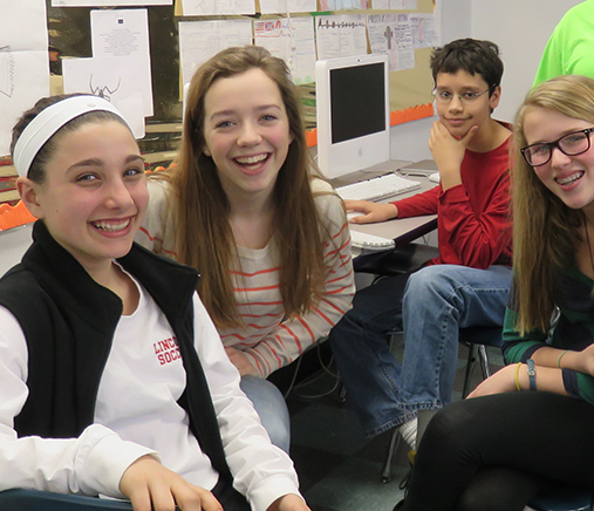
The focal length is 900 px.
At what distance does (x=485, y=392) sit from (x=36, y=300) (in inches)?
34.0

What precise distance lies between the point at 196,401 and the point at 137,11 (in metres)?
1.47

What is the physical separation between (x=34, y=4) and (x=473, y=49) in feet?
3.74

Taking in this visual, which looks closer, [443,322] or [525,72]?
[443,322]

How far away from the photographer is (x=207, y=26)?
266 cm

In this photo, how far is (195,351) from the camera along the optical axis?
1.30m

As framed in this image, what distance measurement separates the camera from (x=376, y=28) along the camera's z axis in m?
3.50

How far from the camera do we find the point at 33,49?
84.3 inches

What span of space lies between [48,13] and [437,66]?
1044 millimetres

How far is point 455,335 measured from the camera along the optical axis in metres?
2.17

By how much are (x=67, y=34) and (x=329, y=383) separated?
5.30ft

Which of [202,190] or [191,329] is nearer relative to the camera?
[191,329]

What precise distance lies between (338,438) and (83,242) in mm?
1758

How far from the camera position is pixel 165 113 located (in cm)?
257

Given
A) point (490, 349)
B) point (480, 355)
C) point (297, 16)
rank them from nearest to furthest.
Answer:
point (480, 355) < point (297, 16) < point (490, 349)

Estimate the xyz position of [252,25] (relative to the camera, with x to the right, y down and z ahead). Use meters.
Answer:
(-0.14, -0.73, 2.84)

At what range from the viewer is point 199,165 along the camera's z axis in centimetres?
175

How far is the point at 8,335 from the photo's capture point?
1.09m

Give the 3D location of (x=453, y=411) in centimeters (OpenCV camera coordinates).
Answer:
(27, 27, 154)

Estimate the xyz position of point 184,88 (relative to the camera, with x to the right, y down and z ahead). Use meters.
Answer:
(-0.33, -0.49, 2.62)

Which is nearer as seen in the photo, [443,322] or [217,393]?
[217,393]

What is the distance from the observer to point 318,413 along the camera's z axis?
9.92 ft

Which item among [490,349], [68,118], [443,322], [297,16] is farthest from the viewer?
[490,349]
